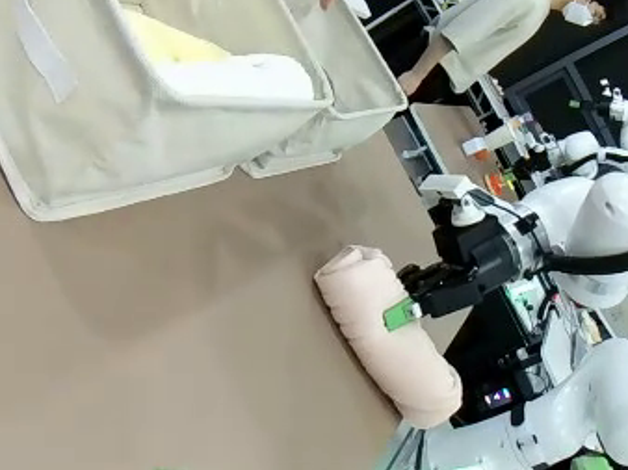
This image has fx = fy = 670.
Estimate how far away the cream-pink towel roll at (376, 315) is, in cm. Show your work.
True span: about 22.1 cm
Endpoints: (340, 254), (441, 422)
Span in pixels = sqrt((441 - 340)^2 + (422 - 254)^2) = 196 px
Depth = focal length * true span / span in pixels = 670 * 22.1 / 196 = 75.5 cm
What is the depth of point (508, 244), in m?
0.728
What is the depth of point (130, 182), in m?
0.449
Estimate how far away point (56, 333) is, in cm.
38.2
